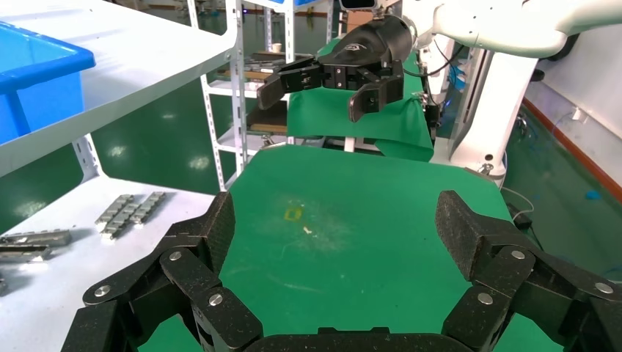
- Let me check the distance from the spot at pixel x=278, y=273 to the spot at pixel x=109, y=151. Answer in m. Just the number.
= 2.449
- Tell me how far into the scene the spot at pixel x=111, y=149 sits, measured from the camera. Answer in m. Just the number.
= 2.451
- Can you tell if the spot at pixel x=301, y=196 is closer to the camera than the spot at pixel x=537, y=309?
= No
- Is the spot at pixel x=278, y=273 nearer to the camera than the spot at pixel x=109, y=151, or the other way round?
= spot at pixel x=278, y=273
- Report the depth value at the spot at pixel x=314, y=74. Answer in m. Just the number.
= 0.363
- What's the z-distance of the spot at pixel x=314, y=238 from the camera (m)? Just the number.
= 0.587
